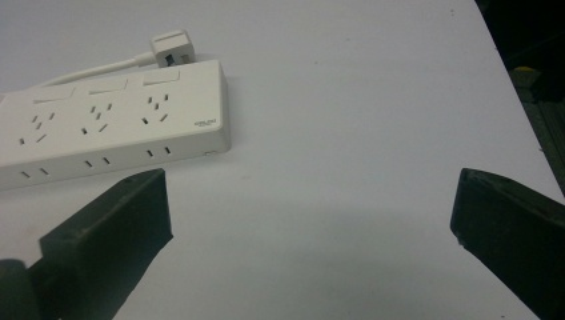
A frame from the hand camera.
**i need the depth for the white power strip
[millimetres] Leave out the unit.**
210

